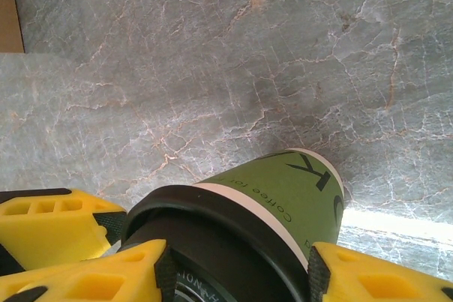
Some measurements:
Along the approach vector, what's the offset from the TCP to the black lid at <210, 222>? Reply in plain English.
Answer:
0.009 m.
Sideways adjustment for the dark green takeout coffee cup at <300, 185>? Reply in plain English.
Answer:
Just about 0.027 m to the right.
From the camera, how far is the dark green takeout coffee cup at <300, 185>? Reply in plain English.
Answer:
I'd estimate 0.138 m.
In the wrist camera, up or down from the end effector centerline, how far is the black lid at <210, 222>? Reply in plain English.
Answer:
You need 0.005 m up.
Measure the sideways offset of the black lid at <210, 222> from the jaws. Reply in plain English.
Answer:
Probably 0.011 m to the left.
